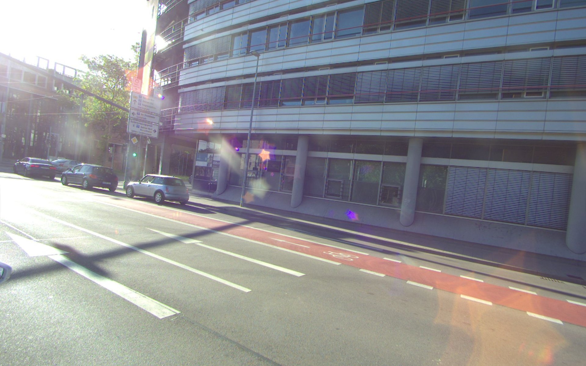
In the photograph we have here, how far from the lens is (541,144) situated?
12.1 m

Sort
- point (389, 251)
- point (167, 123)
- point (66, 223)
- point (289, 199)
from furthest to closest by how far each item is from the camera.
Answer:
point (167, 123) > point (289, 199) > point (389, 251) > point (66, 223)

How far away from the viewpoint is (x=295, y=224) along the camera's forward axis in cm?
1362

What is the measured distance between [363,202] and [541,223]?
7.30 meters

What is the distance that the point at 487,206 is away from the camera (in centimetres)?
1287

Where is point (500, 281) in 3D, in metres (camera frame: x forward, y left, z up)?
(7.57, -5.18, -2.20)

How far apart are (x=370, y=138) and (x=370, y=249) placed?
728 cm

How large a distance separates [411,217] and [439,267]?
5.51m

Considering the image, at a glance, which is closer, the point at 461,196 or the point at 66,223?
the point at 66,223

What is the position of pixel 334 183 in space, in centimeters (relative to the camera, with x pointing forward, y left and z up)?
(1675, -225, 40)

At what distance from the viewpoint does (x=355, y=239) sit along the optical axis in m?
11.6

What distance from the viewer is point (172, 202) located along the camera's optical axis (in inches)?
667

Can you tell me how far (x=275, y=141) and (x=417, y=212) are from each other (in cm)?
921

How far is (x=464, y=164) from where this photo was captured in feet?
43.7

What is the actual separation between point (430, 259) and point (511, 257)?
4.01 meters

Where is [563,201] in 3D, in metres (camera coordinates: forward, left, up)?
(11.73, -10.48, -0.38)

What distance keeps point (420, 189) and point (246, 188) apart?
10.4 m

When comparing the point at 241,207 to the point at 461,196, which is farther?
the point at 241,207

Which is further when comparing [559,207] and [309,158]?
[309,158]

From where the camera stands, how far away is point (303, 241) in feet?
31.8

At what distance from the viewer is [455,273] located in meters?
7.82

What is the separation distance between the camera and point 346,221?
15.1 metres

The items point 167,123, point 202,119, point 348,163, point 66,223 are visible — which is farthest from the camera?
point 167,123
